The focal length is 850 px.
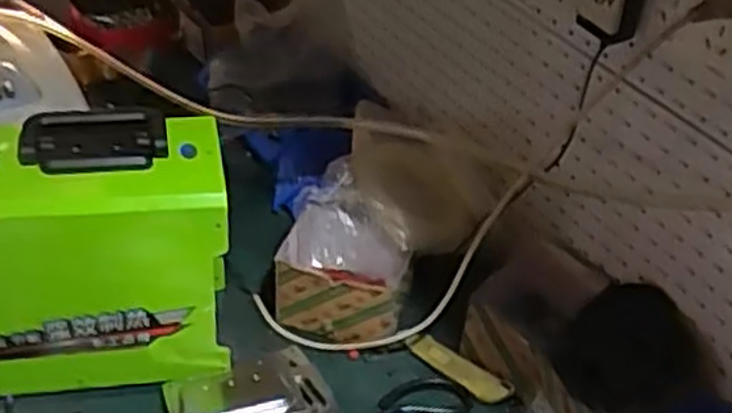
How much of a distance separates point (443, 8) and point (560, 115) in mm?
208

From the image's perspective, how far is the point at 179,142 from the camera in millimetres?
816

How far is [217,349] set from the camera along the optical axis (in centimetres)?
89.1

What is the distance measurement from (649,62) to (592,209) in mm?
198

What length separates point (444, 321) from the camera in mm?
968

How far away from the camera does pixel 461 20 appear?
102.1cm

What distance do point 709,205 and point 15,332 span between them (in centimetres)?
66.3

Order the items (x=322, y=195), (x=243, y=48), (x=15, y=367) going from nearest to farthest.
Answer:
(x=15, y=367) < (x=322, y=195) < (x=243, y=48)

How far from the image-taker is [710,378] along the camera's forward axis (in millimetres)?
846

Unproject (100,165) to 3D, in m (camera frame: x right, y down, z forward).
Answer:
(-0.234, -0.035, 0.772)

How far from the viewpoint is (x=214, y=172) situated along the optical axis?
784mm

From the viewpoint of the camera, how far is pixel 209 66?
1.260 metres

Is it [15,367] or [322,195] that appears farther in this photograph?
[322,195]

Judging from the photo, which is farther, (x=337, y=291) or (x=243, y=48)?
(x=243, y=48)

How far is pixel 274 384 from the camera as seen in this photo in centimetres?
89.1

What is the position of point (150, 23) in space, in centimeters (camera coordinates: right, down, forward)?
(-33.6, -28.3, 137.9)

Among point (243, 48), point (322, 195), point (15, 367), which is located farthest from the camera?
point (243, 48)

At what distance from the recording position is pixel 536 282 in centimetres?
99.0

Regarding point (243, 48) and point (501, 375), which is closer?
point (501, 375)

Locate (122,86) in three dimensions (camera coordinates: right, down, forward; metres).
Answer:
(-0.341, -0.167, 1.236)

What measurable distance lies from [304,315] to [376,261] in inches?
3.96

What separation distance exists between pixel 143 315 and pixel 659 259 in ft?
1.694

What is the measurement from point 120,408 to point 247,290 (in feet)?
0.671
